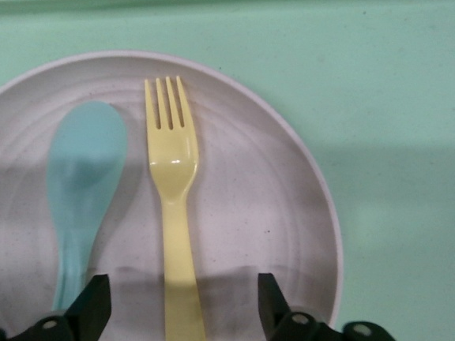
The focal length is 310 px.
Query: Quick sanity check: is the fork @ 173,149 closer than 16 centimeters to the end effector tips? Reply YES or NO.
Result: YES.
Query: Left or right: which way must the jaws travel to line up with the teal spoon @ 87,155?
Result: left
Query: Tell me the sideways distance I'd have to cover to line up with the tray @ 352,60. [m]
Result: right by 0.087
